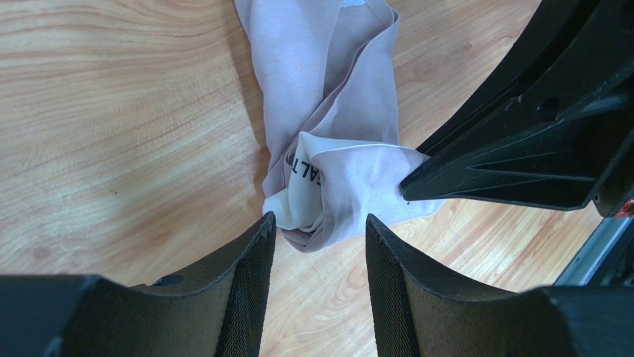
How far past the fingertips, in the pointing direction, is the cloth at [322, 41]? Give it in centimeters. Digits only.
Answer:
7.5
